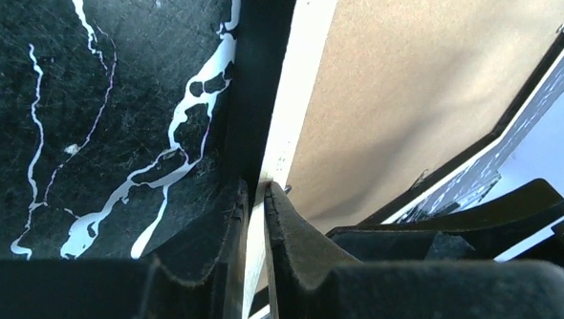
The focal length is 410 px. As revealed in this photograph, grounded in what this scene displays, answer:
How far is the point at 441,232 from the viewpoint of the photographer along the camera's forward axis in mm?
214

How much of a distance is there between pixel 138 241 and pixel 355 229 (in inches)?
4.43

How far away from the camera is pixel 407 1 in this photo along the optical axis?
0.153 meters

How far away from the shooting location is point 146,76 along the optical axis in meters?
0.105

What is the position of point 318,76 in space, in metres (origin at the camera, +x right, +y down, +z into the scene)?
(0.013, -0.030, 0.147)

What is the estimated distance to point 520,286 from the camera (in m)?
0.034

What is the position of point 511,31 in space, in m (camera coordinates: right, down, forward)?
(0.147, -0.082, 0.265)

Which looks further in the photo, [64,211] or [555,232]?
[555,232]

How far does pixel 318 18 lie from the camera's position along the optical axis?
0.364 feet

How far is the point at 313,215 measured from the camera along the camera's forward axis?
24.5 cm

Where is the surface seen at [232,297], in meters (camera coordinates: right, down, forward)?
(-0.012, 0.032, 0.097)

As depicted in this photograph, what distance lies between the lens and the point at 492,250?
0.219 m

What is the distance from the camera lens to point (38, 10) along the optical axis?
77 mm

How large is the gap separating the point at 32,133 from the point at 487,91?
32.1 centimetres

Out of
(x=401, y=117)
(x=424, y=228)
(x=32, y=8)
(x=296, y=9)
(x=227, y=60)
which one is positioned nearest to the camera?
(x=32, y=8)

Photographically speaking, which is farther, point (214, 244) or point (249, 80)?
point (249, 80)

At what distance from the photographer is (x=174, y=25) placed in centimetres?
10.0

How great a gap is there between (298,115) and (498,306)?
0.105 meters

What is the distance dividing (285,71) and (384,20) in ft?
0.191

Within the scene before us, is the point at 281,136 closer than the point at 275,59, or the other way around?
the point at 275,59

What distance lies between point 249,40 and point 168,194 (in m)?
0.063

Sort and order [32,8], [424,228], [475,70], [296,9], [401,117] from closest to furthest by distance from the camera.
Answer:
1. [32,8]
2. [296,9]
3. [424,228]
4. [401,117]
5. [475,70]

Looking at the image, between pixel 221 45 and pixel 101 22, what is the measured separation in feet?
0.119
